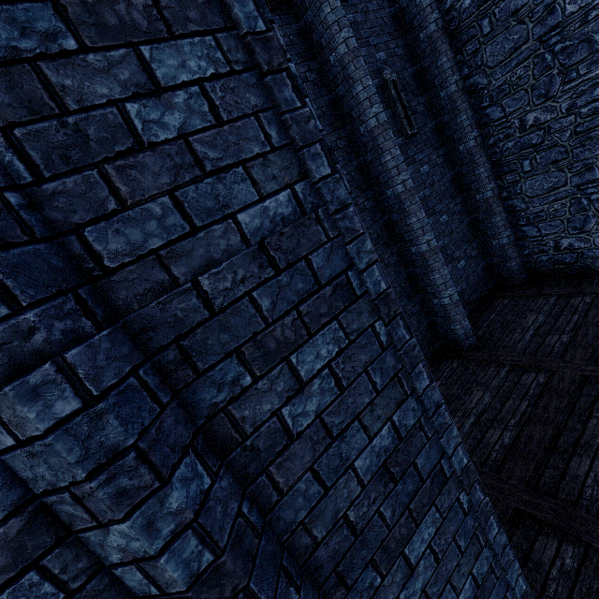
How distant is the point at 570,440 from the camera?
186 inches

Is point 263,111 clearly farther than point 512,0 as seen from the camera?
No

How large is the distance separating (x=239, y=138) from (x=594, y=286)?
9810mm

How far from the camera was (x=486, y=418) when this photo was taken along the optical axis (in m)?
5.78

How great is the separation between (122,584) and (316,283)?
1.47 m

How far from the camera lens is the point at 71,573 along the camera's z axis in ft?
3.46

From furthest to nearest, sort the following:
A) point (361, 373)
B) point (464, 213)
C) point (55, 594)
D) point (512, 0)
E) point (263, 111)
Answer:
1. point (464, 213)
2. point (512, 0)
3. point (361, 373)
4. point (263, 111)
5. point (55, 594)

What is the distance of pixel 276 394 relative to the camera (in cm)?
147

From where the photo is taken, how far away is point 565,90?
21.9 feet

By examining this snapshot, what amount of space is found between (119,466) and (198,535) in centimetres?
40

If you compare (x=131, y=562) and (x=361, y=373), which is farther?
(x=361, y=373)

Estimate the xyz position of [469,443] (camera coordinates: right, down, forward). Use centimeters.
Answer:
(313, 264, 551)

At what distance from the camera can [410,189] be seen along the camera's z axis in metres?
6.75

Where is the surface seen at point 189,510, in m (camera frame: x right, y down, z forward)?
(-0.40, 0.76, 1.08)

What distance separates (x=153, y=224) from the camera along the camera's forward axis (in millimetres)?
1229

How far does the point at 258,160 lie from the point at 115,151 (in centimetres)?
61

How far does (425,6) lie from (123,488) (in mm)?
10869

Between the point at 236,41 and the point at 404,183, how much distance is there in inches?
239

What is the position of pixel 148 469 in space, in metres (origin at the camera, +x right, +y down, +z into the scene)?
(-0.51, 0.58, 1.02)

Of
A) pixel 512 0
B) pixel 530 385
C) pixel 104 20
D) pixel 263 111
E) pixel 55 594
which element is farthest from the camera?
pixel 512 0

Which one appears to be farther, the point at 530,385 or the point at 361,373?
the point at 530,385

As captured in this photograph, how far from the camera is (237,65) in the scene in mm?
1432

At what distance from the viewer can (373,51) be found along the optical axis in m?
7.46
